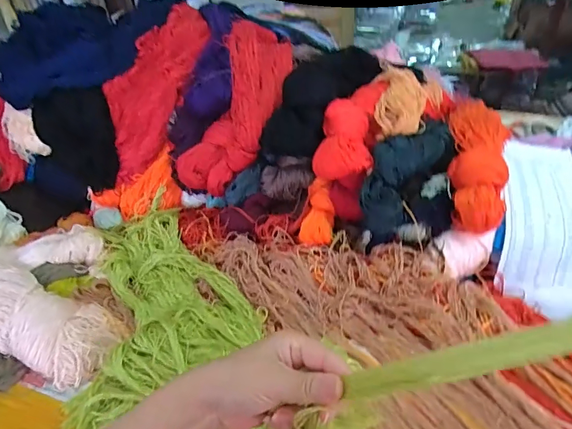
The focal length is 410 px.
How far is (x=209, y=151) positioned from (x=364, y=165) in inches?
9.80

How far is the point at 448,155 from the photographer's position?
0.605m

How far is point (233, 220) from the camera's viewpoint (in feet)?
2.163

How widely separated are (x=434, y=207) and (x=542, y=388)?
25.3 cm

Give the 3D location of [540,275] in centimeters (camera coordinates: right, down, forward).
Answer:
(36.4, 8.8, 58.4)

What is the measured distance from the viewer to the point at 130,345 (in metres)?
0.519

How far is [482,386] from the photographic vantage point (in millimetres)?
474

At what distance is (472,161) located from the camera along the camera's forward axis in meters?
0.565

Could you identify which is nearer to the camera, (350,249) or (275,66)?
(350,249)

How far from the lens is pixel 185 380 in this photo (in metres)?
0.324

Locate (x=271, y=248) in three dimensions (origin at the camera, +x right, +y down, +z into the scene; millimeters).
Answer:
(-21, 51, 618)

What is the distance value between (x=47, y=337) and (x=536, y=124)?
1228 mm

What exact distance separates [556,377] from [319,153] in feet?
1.326

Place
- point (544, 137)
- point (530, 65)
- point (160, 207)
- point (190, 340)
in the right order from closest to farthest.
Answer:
point (190, 340) < point (160, 207) < point (544, 137) < point (530, 65)

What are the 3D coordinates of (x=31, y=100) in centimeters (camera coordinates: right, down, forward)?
(-43.3, -19.5, 69.6)

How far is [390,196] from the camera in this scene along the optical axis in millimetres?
550

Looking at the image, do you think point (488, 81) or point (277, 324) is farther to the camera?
point (488, 81)

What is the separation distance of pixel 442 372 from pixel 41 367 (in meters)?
0.535

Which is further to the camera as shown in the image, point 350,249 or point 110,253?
point 110,253

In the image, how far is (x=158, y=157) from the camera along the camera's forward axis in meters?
0.740

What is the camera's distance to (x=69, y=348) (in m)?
0.544

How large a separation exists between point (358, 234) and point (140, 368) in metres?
0.349

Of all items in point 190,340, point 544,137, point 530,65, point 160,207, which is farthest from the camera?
point 530,65
